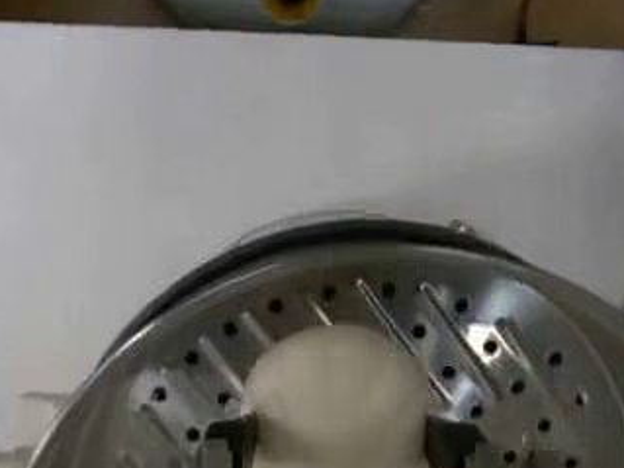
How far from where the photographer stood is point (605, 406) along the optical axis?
0.308 m

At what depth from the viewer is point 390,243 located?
0.236 metres

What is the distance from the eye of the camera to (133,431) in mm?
292

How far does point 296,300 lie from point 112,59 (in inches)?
8.86

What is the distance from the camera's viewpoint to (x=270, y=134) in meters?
0.429

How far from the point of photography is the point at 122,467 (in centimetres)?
29.2

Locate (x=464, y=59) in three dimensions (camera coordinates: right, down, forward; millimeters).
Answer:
(102, -115, 436)

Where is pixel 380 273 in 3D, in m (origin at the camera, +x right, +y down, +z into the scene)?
(0.031, 0.018, 0.292)

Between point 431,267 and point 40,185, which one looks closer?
point 431,267

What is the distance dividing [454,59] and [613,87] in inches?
4.41

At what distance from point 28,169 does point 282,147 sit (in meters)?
0.167

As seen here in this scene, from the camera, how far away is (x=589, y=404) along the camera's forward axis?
307 mm

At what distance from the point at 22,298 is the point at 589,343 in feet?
1.150

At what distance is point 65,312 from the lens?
1.408 ft

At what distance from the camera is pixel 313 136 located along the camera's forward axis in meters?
0.432

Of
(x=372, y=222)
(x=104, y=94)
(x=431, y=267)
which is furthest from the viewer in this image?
(x=104, y=94)

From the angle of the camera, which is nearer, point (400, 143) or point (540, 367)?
point (540, 367)

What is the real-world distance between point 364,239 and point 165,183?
22.3cm

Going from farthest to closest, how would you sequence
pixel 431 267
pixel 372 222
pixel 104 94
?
pixel 104 94
pixel 431 267
pixel 372 222

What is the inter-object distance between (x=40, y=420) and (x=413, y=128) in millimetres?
289

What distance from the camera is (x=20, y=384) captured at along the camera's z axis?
43.2 centimetres

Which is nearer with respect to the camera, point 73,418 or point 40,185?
point 73,418

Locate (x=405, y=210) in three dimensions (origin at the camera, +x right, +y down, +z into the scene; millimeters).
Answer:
(64, -15, 440)
